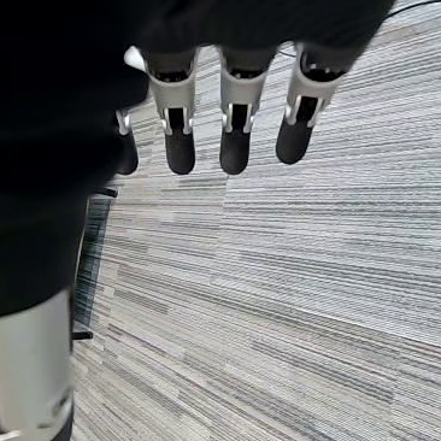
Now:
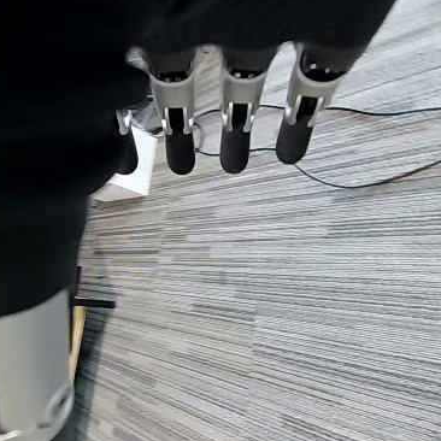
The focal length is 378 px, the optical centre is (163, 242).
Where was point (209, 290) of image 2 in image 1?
hidden
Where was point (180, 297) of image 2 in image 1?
[168, 176]
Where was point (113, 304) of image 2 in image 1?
[115, 194]
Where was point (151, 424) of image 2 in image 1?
[142, 280]
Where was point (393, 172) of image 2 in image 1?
hidden
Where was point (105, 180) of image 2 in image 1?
on the gripper
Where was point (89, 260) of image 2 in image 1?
hidden
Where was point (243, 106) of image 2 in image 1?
on the gripper
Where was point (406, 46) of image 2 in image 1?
out of view
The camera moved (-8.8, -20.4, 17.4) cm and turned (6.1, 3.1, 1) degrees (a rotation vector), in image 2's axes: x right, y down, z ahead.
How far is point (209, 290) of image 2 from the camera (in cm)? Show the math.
Same point in image 1: hidden, so can't triangulate
Estimated depth ~ 85.6 cm
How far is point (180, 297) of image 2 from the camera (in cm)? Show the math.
Same point in image 1: (168, 176)
Lens distortion: small
Without the rotation = (168, 176) rotated by (-6.1, -3.1, -1) degrees = (147, 217)
Parallax in y = 217 - 297 = -80 px
Pixels from centre = 217 - 242 = -25 px
Depth = (focal length * move down - pixels from centre * move ahead) / parallax = (378 * (-20.4) - (-25) * 17.4) / (-80) = (-7711.2 - (-435)) / (-80) = -7276.2 / (-80) = 91.0 cm
